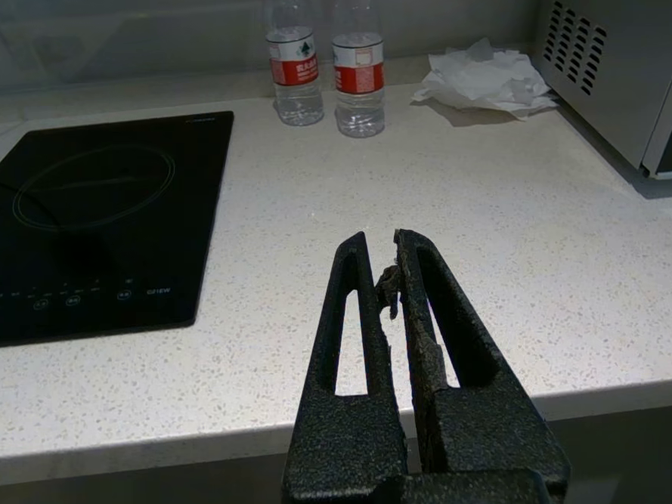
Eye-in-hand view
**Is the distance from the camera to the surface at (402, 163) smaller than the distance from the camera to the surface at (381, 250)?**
no

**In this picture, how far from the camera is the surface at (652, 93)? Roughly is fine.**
49 centimeters

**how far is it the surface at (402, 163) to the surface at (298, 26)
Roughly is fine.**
23 centimeters

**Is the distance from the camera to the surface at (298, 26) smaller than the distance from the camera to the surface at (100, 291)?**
no

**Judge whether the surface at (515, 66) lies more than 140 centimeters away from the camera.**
no

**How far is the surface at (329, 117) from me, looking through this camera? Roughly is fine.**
74 centimeters

